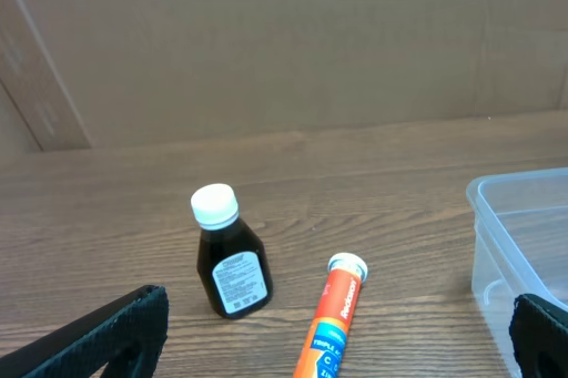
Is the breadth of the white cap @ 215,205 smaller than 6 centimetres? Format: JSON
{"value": true}
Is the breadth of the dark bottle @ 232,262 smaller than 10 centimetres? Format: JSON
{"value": true}
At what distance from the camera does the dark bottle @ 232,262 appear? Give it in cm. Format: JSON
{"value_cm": 26.7}
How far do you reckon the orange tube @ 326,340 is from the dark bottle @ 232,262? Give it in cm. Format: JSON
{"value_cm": 8.9}
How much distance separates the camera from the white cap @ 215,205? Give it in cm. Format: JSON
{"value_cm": 25.2}
